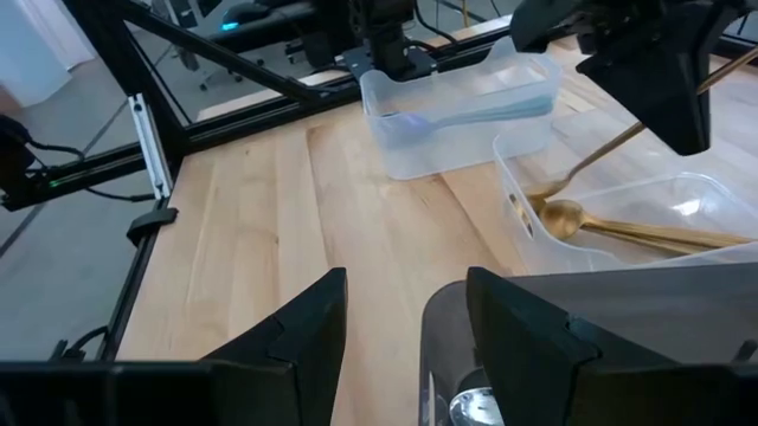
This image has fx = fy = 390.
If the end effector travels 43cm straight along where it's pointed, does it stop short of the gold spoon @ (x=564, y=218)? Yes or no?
No
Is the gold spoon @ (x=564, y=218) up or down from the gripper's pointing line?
Down
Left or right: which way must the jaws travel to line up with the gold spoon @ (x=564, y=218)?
Right
